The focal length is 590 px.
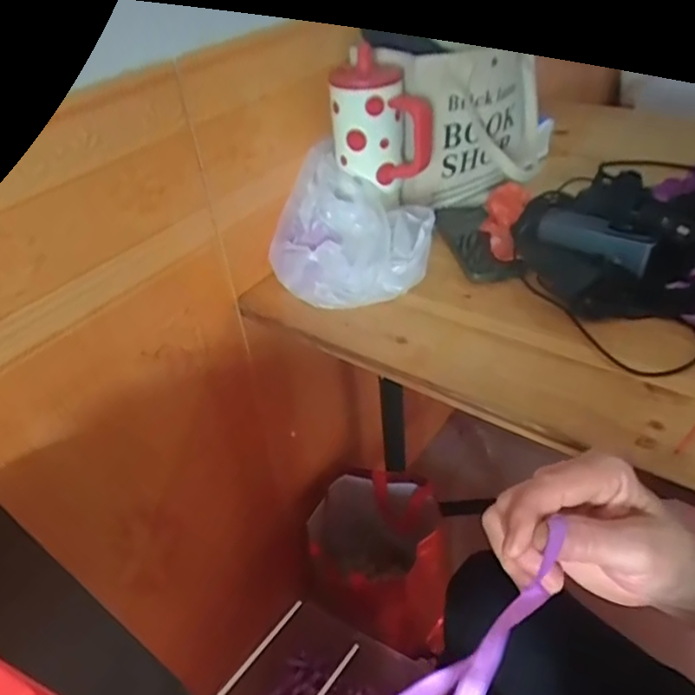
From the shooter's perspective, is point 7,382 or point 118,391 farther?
point 118,391

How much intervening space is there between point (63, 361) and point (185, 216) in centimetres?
19.5

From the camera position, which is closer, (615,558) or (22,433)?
(615,558)

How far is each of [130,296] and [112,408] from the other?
0.121 meters

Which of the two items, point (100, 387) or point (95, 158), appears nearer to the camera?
point (95, 158)

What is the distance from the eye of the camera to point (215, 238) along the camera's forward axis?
0.674 metres

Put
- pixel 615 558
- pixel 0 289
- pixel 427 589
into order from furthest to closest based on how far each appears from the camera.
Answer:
pixel 427 589 > pixel 0 289 > pixel 615 558

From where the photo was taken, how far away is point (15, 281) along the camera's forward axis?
51.0 cm

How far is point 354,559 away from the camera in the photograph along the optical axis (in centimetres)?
118.8

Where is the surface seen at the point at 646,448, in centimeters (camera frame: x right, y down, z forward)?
(24.9, 8.4, 49.0)

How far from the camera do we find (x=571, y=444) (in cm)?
51.0

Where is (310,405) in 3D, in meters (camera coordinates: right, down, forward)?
(-0.059, 0.094, 0.947)

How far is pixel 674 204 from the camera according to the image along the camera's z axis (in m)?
0.686

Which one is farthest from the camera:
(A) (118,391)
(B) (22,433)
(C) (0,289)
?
(A) (118,391)

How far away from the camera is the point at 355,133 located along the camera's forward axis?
70.6 centimetres

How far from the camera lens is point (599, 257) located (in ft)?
2.150

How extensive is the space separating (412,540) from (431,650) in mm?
194

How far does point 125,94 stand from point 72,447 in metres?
0.347

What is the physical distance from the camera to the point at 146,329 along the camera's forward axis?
641 mm

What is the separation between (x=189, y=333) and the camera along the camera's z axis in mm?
695

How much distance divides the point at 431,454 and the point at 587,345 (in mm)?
881

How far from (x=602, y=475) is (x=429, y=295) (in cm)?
41.4

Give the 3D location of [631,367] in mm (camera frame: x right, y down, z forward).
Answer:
(276, 20, 570)
